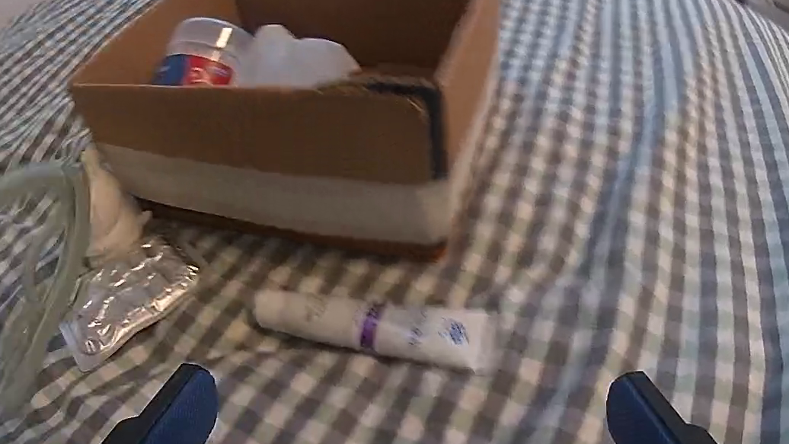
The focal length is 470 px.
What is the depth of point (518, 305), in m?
0.214
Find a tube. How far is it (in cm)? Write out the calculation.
Location: (445, 336)
Edges: (371, 352), (376, 303)
Span in the image = √((376 - 371)² + (352 - 303)²) = 49 px
Actual span ≈ 2.3 cm
Distance = focal length × actual span / span in the image = 470 × 2.3 / 49 = 22.1 cm
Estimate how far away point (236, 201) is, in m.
0.235
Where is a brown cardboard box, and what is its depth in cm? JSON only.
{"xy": [365, 158], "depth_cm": 18.6}
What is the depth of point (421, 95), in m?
0.159
